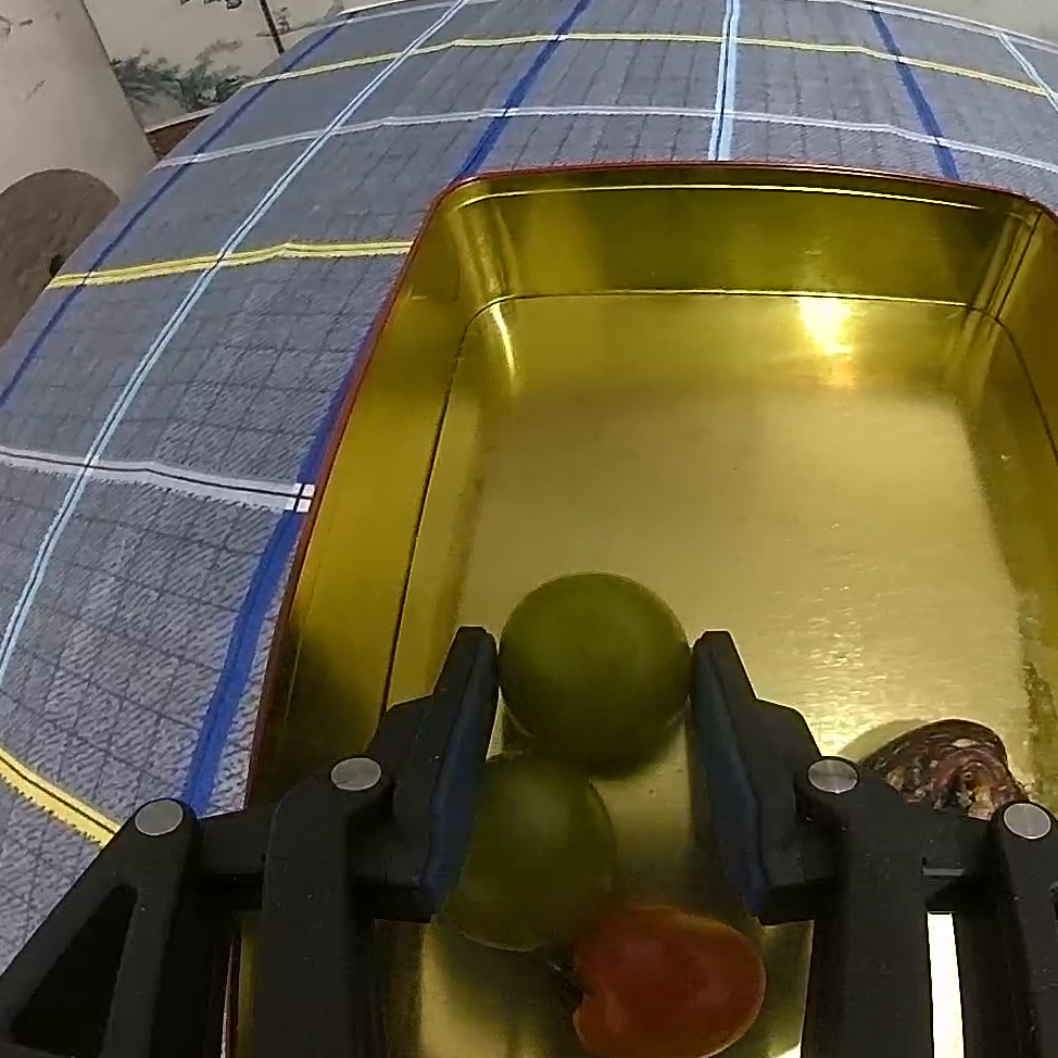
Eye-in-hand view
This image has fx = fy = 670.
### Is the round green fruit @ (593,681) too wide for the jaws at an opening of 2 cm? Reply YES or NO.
YES.

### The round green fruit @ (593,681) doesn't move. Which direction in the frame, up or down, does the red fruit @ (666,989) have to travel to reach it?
Up.

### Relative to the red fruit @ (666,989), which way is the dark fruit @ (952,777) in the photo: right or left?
Right.

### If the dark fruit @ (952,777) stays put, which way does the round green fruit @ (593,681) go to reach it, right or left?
Right.

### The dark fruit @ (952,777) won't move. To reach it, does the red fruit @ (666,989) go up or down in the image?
Up.

